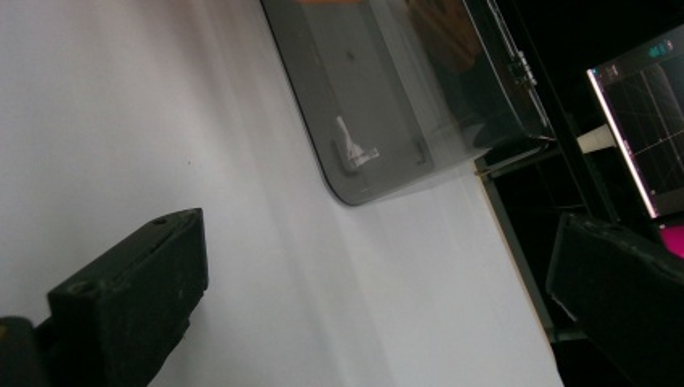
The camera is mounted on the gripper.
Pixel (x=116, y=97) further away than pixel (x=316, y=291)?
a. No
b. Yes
a
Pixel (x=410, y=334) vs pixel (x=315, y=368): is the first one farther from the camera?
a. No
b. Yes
b
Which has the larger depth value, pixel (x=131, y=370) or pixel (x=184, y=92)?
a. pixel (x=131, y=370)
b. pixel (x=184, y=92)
b
